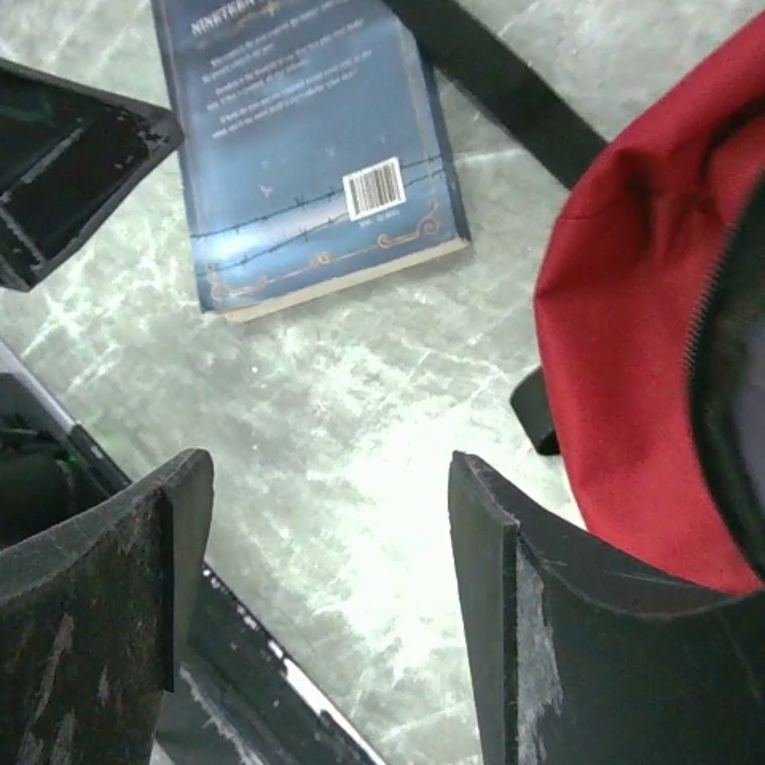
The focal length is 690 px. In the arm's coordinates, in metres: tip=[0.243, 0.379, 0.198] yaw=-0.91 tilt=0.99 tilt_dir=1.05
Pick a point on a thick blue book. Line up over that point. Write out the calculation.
Thick blue book: at (322, 200)
Where the gripper would land: (541, 427)
Error right in the image ≈ -0.112 m
Error up in the image ≈ 0.113 m
Image right, in the arm's axes = (cos(yaw), sin(yaw)) = (cos(-0.91), sin(-0.91)) = (0.614, -0.790)
Image up, in the arm's axes = (-sin(yaw), cos(yaw)) = (0.790, 0.614)
Move = error right * image right + error up * image up = -0.112 * (0.614, -0.790) + 0.113 * (0.790, 0.614) = (0.021, 0.158) m
New position = tip + move = (0.243, 0.379) + (0.021, 0.158) = (0.264, 0.537) m
Distance to move = sqrt(0.021^2 + 0.158^2) = 0.159 m
Lined up already (within 0.02 m)? 0.159 >= 0.02, so no
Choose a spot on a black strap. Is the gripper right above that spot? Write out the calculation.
Black strap: at (464, 48)
Where the gripper would land: (541, 427)
Error right in the image ≈ -0.038 m
Error up in the image ≈ 0.175 m
Image right, in the arm's axes = (cos(yaw), sin(yaw)) = (cos(-0.91), sin(-0.91)) = (0.614, -0.790)
Image up, in the arm's axes = (-sin(yaw), cos(yaw)) = (0.790, 0.614)
Move = error right * image right + error up * image up = -0.038 * (0.614, -0.790) + 0.175 * (0.790, 0.614) = (0.115, 0.137) m
New position = tip + move = (0.243, 0.379) + (0.115, 0.137) = (0.358, 0.516) m
Distance to move = sqrt(0.115^2 + 0.137^2) = 0.179 m
Lined up (within 0.02 m)? 0.179 >= 0.02, so no
